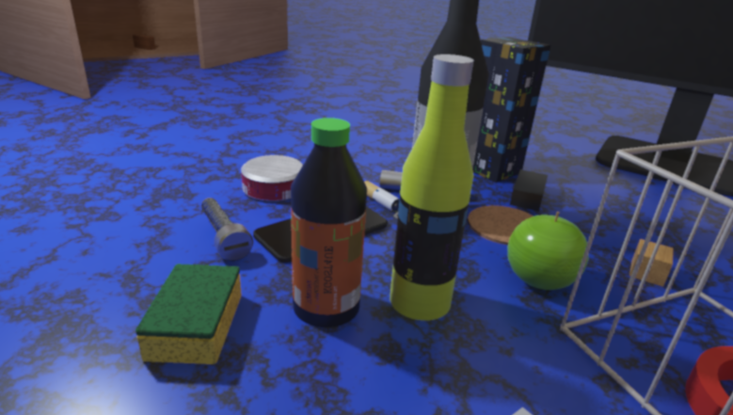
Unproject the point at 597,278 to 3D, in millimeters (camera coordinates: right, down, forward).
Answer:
(253, 77, 529)

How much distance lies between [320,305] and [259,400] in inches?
3.70

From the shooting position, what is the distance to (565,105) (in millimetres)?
1164

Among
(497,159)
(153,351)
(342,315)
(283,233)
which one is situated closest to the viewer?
(153,351)

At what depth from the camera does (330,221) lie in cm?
38.5

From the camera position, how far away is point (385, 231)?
1.944ft

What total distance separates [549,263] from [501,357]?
10.8 centimetres

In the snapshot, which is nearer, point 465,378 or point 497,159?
point 465,378

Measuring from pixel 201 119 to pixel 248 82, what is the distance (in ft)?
0.981

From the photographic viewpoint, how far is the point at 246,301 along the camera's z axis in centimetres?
46.1

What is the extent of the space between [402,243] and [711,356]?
27.0 cm

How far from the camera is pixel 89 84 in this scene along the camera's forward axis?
1083 millimetres

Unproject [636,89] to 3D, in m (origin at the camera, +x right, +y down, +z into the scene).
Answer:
(0.758, -0.330, 1.364)

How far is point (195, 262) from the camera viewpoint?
1.683 feet

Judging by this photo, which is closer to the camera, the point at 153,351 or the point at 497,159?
the point at 153,351

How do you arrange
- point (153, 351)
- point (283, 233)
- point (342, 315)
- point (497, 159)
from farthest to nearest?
1. point (497, 159)
2. point (283, 233)
3. point (342, 315)
4. point (153, 351)

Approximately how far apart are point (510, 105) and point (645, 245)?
370 mm

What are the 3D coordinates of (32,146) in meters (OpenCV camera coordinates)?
(-0.515, -0.094, 0.759)

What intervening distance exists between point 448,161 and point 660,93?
1.243 metres

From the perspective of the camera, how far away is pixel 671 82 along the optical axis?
2.625 ft

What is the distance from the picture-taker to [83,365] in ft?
1.254

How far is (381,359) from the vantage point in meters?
0.405
